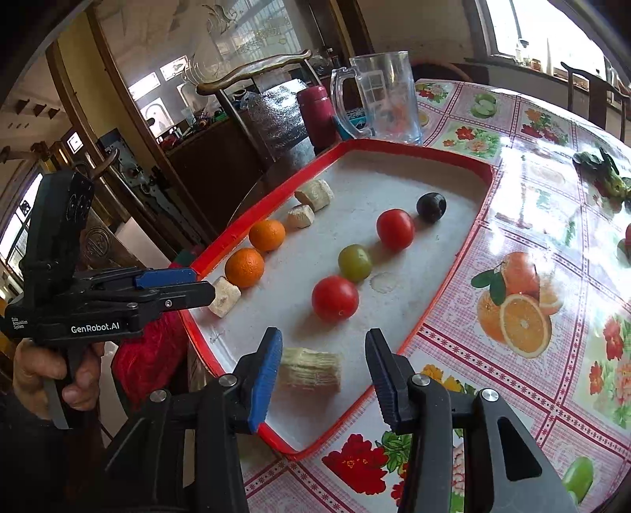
1. In this picture, how far from the camera is point x=443, y=409?
Its depth is about 6.0 cm.
2. How far away does point x=322, y=119 sit from the point where this was shot?
It's about 42.2 cm away.
3. how much further back is point x=241, y=120 compared to point x=440, y=174
Point x=241, y=120 sits 33.3 cm further back.
4. When you look at this photo, can you tell me which of the two, point x=255, y=156 or point x=470, y=397, is positioned farther away from the camera that took it?
Point x=255, y=156 is more distant.
5. How much distance lies between point x=507, y=376 and point x=440, y=174, point to point?
Around 21.7 cm, point to point.
6. If I drew a straight line from point x=241, y=120 to point x=470, y=397, how long would it be?
About 74.6 cm apart.
